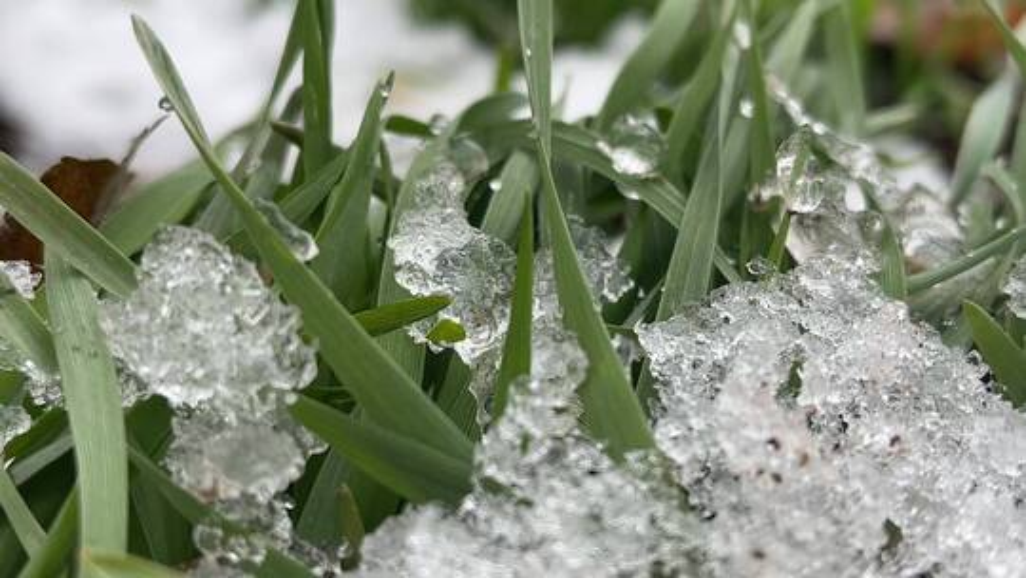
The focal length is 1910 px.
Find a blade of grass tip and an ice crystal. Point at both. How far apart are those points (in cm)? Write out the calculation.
Blade of grass tip: at (320, 299), depth ≈ 20.2 cm
Ice crystal: at (206, 327), depth ≈ 20.6 cm
Difference across the image ≈ 1.3 cm
Depth difference = 20.6 - 20.2 = 0.4 cm
Distance = √(difference across the image² + depth difference²) = √(1.3² + 0.4²) = 1.4 cm
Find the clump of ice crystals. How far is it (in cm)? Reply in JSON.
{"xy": [483, 267], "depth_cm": 23.5}
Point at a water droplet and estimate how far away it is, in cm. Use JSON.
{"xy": [287, 231], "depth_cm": 21.6}
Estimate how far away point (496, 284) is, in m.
0.234
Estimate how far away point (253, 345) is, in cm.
20.4
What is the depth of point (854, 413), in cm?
21.7
